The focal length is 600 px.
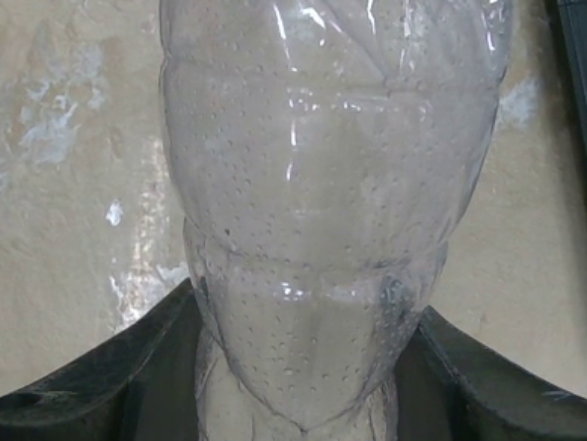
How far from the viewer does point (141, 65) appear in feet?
0.838

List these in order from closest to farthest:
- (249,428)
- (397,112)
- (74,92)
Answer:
1. (397,112)
2. (249,428)
3. (74,92)

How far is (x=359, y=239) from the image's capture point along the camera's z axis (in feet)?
0.273

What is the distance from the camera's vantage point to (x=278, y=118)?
0.258 feet

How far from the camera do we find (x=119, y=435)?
0.073 meters

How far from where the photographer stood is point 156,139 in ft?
0.839

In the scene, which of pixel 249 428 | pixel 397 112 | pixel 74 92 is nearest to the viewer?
pixel 397 112

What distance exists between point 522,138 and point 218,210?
0.676ft

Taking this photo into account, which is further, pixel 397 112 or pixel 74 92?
pixel 74 92

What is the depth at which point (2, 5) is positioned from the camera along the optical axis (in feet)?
0.835

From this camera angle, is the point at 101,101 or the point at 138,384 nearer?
the point at 138,384

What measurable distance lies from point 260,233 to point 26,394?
3.7 cm

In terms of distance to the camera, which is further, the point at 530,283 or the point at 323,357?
the point at 530,283

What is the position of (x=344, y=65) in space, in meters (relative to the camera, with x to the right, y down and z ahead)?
(0.007, -0.020, 0.076)

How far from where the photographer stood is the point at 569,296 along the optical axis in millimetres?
257

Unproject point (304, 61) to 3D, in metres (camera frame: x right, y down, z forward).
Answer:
(0.001, -0.021, 0.077)

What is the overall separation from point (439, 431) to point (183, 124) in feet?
0.187

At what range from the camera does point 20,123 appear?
25.5cm

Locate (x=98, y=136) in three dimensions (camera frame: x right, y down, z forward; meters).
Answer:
(-0.084, -0.036, 0.255)

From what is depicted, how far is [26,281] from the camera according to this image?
25.6 centimetres

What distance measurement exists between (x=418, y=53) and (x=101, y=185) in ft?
0.669

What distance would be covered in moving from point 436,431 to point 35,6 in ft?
0.810

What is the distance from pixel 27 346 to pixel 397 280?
217 mm
